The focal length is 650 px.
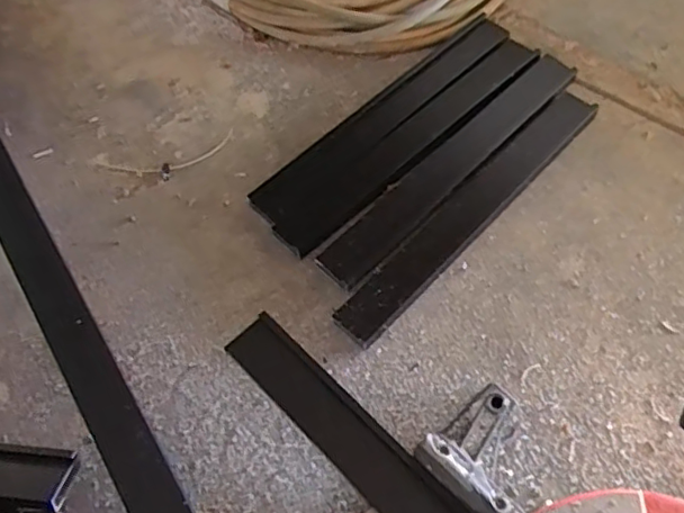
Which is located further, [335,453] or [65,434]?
[65,434]

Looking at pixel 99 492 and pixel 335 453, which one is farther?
pixel 99 492

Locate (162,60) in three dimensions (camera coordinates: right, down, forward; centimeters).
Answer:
(-22.4, -24.5, 81.2)

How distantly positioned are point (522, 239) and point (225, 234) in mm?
309

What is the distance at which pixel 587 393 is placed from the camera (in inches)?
23.19

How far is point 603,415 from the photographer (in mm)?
578

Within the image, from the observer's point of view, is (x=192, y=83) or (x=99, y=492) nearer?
(x=99, y=492)

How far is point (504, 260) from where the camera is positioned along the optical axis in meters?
0.66

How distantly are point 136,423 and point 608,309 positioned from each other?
0.45 m

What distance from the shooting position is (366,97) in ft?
2.56

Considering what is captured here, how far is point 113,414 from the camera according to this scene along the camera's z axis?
55.3 centimetres

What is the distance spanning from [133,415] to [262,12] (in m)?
0.51

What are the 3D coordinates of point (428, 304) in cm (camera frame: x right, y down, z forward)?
(8.4, 4.7, 63.8)

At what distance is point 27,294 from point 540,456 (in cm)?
51.4

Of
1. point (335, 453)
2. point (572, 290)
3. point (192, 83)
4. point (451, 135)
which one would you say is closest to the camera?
point (335, 453)

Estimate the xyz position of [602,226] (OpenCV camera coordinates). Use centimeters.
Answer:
(26.9, -3.1, 67.2)

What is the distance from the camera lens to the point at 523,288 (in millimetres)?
646

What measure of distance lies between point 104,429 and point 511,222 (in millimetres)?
437

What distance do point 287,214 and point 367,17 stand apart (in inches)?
10.85

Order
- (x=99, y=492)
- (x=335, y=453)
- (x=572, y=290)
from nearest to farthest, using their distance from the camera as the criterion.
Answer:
(x=335, y=453) < (x=99, y=492) < (x=572, y=290)

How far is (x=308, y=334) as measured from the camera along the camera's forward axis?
25.03 inches

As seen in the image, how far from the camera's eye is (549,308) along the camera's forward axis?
0.63 m

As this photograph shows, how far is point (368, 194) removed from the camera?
0.69m
